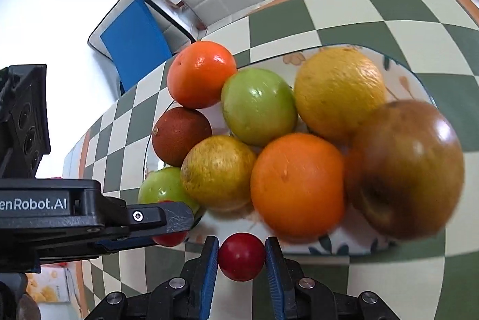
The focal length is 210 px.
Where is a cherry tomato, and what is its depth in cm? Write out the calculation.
Location: (241, 256)
Edges: (236, 281), (246, 232)
Size in the image = sqrt((246 - 236)**2 + (281 - 232)**2) = 50 px
Physical size ~ 3.0 cm
Depth = focal length * physical size / size in the image = 210 * 3.0 / 50 = 12.6 cm
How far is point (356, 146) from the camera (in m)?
0.086
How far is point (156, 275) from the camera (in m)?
0.237
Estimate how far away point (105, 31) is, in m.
0.622
